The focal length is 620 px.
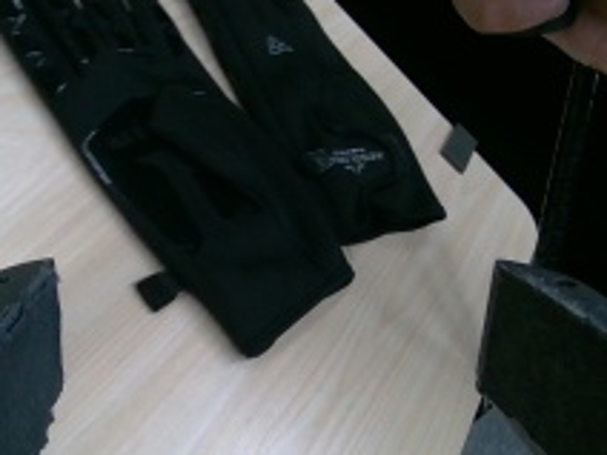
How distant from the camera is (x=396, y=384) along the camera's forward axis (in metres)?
0.295

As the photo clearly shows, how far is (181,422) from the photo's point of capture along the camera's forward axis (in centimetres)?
22.0

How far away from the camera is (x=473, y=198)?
422 millimetres

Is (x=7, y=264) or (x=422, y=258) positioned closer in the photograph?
(x=7, y=264)

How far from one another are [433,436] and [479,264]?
0.422ft

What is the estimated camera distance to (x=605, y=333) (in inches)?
3.18

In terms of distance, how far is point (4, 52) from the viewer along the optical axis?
9.97 inches

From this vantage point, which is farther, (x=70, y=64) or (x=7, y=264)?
(x=70, y=64)

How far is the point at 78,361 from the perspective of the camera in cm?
20.7

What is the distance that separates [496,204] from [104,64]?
0.279 meters

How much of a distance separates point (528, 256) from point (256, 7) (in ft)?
0.769

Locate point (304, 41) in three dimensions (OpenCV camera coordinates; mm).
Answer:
(0, -106, 365)

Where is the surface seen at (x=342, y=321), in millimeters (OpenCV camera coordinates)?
(17, 44, 294)

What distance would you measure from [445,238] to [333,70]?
11.8cm

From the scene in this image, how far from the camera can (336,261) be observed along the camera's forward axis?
0.284 m

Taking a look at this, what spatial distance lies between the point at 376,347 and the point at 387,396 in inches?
0.93

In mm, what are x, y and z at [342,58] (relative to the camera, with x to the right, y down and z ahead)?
(22, -100, 383)

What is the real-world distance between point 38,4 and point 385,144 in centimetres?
19.4

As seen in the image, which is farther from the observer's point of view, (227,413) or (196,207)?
(196,207)

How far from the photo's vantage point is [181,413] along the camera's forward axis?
222mm

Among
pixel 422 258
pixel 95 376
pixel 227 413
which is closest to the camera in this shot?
pixel 95 376

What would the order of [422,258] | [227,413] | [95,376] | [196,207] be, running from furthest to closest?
[422,258] > [196,207] > [227,413] > [95,376]

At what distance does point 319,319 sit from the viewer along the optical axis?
28.7 centimetres
